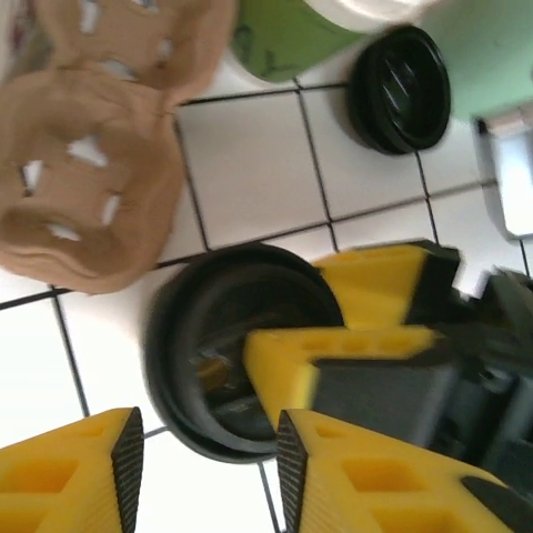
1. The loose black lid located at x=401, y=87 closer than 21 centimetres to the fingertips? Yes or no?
No
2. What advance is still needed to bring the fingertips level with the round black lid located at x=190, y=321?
6.4 centimetres
